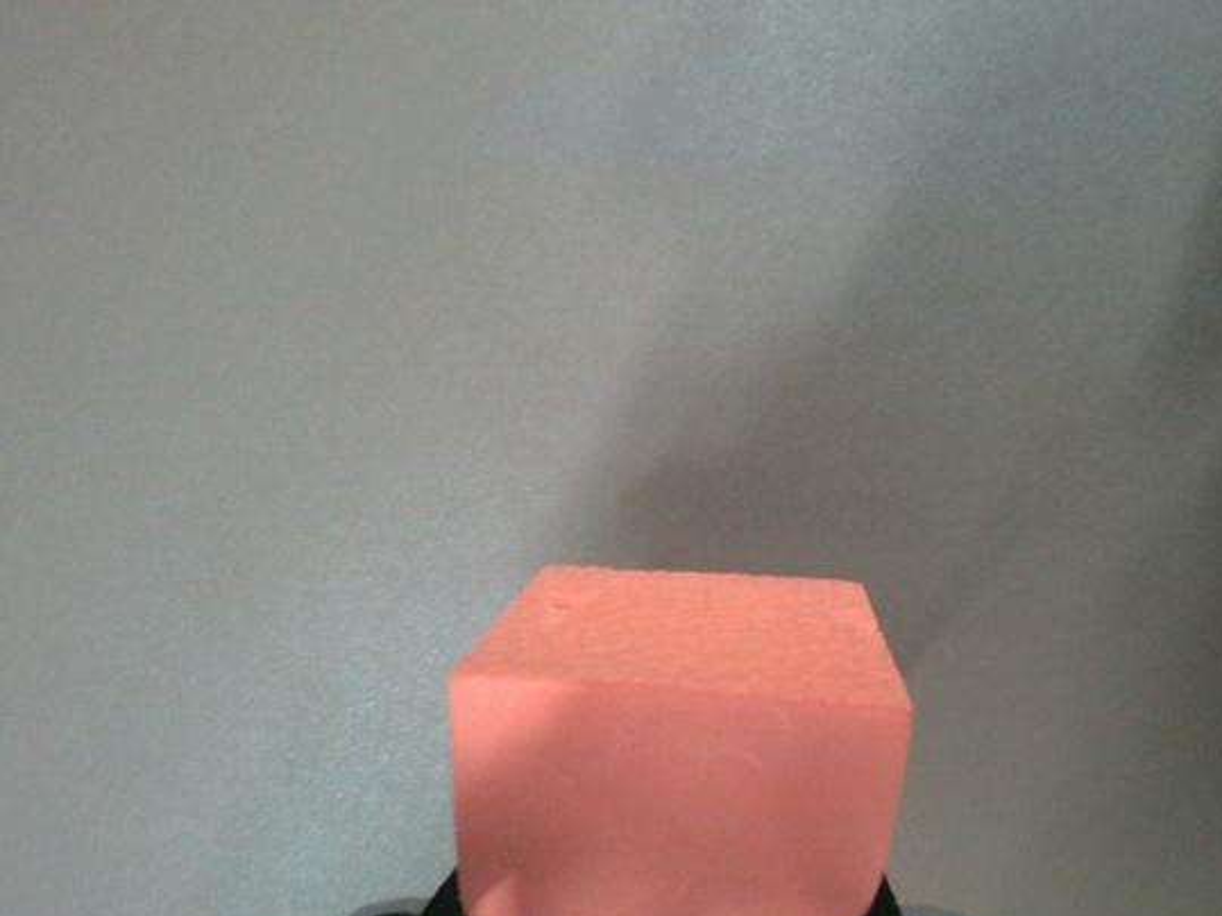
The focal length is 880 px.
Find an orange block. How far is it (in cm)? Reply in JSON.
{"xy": [683, 742], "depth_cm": 10.9}
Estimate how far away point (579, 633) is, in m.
0.12
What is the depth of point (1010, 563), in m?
0.21
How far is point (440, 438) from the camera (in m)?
0.20
